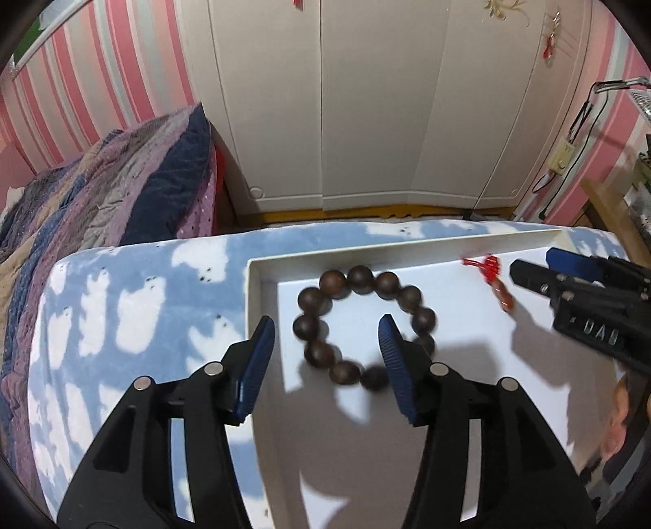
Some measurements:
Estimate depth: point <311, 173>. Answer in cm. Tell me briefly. Somewhere near 96 cm.
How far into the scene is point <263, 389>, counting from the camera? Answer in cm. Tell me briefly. 14 cm.
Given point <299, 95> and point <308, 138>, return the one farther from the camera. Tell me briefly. Point <308, 138> is the more distant one.
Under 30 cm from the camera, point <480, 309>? yes
